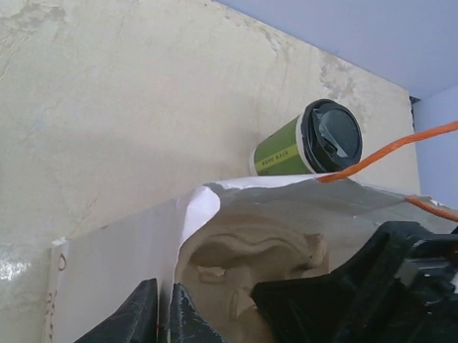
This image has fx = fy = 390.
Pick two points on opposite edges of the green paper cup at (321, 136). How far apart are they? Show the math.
Physical size ≈ 10.7 cm
Edge pixels: (266, 139), (360, 134)
Apparent size = √((360 - 266)² + (139 - 134)²) = 94 px
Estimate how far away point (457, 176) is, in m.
0.710
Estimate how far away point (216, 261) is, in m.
0.244
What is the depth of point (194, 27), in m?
0.501
